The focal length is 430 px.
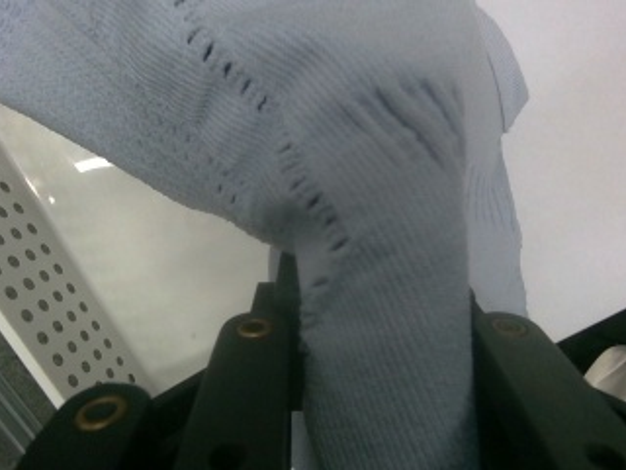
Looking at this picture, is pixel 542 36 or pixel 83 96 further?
pixel 542 36

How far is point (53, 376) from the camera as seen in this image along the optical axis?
0.229 m

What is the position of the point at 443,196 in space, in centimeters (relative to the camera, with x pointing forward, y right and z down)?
(7.4, 2.3, -0.7)

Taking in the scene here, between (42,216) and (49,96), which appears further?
(42,216)

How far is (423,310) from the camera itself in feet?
0.233

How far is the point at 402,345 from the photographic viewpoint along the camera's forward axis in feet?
0.231

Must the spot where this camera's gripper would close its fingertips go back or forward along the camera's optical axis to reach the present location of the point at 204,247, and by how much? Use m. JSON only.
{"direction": "forward", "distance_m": 0.190}

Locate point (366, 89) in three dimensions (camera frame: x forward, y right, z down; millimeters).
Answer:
(72, 9, -25)

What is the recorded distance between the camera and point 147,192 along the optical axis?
0.294m

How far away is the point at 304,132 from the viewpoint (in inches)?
2.89

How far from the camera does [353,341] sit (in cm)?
7.2

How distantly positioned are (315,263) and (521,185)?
0.976 ft

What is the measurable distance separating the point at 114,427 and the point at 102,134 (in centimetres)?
5.9

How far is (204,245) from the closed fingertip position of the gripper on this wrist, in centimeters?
20.9

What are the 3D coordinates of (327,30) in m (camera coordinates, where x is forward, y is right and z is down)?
(0.074, 0.003, -0.036)

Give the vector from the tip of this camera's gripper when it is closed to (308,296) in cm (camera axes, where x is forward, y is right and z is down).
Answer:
(-3.7, -1.1, 0.4)

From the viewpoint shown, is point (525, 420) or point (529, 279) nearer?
point (525, 420)

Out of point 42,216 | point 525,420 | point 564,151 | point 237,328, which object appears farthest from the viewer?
point 564,151

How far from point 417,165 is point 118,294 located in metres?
0.284

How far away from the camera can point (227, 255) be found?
0.306 meters

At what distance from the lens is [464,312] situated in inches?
2.93

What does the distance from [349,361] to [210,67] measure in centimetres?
5.7

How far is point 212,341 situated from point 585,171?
0.314m

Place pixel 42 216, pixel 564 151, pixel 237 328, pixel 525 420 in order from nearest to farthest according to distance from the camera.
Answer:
pixel 525 420, pixel 237 328, pixel 42 216, pixel 564 151

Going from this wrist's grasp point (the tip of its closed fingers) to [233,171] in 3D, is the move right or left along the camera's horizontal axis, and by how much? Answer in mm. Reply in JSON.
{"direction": "left", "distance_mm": 25}

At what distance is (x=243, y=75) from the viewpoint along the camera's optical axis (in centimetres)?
7.5
